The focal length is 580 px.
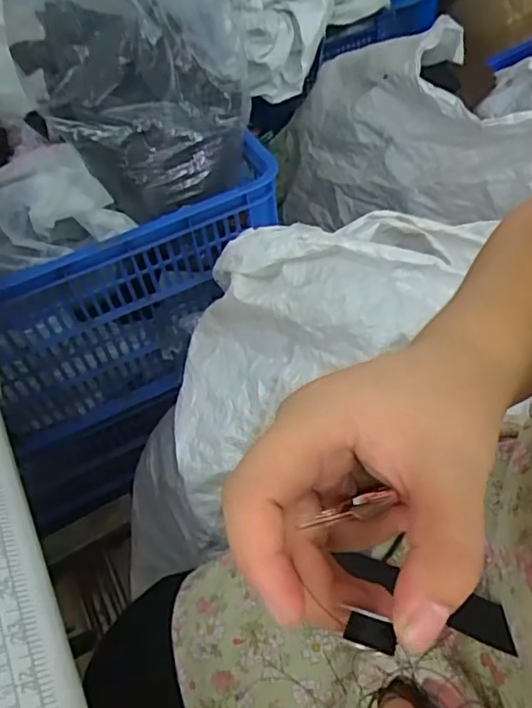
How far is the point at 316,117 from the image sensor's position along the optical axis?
42.79 inches

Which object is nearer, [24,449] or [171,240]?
[171,240]

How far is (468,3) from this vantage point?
123.9 centimetres

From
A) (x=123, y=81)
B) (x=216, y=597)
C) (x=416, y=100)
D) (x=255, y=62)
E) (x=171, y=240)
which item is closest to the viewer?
(x=216, y=597)

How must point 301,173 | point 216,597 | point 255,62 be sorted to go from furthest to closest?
point 301,173 → point 255,62 → point 216,597

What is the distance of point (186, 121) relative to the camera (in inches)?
26.25

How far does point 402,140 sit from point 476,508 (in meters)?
0.926

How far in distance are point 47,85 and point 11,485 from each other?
474 mm

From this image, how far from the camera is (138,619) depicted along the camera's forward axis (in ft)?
1.792

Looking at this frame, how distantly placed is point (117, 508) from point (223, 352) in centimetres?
51.7

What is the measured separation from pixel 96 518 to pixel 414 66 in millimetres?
905

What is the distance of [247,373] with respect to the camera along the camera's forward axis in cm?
61.2

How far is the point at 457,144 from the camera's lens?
94.4cm

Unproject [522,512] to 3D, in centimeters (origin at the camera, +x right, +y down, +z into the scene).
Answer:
(12.7, 7.9, 28.4)

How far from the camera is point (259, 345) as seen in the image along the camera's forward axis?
23.93 inches

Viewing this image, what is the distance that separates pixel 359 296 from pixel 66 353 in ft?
1.385

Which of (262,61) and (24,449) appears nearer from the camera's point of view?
(24,449)

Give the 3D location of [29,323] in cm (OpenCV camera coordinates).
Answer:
(-28.6, -3.7, 71.5)

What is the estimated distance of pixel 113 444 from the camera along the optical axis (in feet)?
3.060

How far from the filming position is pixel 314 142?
1095 mm

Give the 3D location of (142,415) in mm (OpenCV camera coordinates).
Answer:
(-191, 96, 912)

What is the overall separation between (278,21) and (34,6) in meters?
0.518

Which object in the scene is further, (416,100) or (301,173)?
(301,173)
